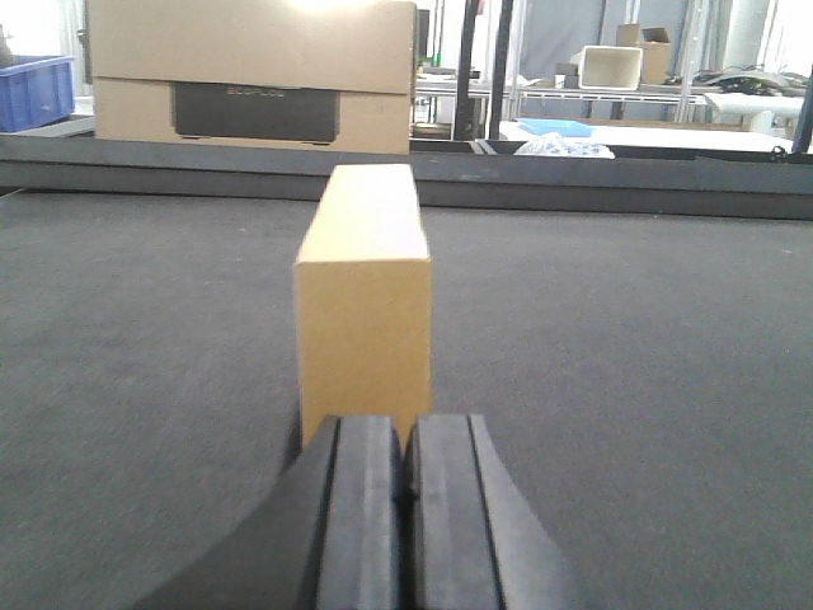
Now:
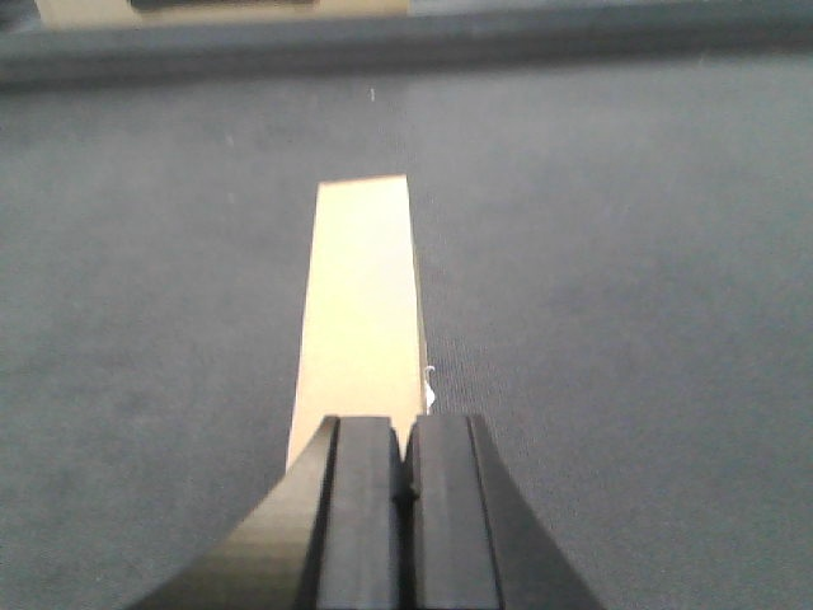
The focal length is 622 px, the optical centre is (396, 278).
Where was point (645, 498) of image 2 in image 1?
[620, 460]
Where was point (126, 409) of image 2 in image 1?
[115, 373]
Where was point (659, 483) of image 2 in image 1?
[633, 451]
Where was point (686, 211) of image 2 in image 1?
[647, 294]
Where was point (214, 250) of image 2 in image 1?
[218, 286]
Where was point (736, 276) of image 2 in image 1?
[695, 332]
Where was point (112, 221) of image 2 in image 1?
[126, 265]
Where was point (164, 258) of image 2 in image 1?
[171, 288]
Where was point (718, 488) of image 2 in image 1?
[690, 458]
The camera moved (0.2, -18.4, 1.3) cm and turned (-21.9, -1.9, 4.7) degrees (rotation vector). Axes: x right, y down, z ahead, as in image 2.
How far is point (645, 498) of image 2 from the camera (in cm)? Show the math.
In image 1: (620, 460)
Lens distortion: small
With the camera's turn undone = (620, 460) rotated by (21.9, 1.9, -4.7) degrees = (641, 199)
Disparity in y = 199 - 498 = -299 px
Pixels from centre = 199 - 278 = -79 px
Depth = (focal length * move down - pixels from centre * move ahead) / disparity = (622 * (-18.4) - (-79) * 1.3) / (-299) = (-11444.8 - (-102.7)) / (-299) = -11342.1 / (-299) = 37.9 cm
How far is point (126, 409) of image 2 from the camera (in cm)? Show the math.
In image 1: (115, 373)
Lens distortion: small
With the camera's turn undone = (115, 373) rotated by (21.9, 1.9, -4.7) degrees = (136, 155)
Disparity in y = 155 - 409 = -254 px
Pixels from centre = 155 - 278 = -123 px
Depth = (focal length * move down - pixels from centre * move ahead) / disparity = (622 * (-18.4) - (-123) * 1.3) / (-254) = (-11444.8 - (-159.9)) / (-254) = -11284.9 / (-254) = 44.4 cm
